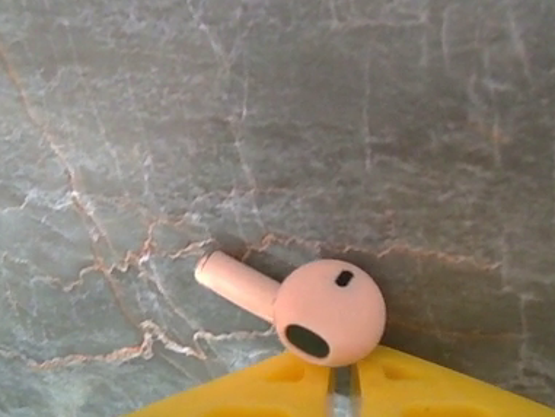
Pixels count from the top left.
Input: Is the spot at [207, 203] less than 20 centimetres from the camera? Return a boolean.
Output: true
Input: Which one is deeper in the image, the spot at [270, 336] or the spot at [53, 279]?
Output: the spot at [53, 279]
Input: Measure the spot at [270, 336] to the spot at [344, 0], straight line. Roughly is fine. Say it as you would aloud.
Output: six centimetres
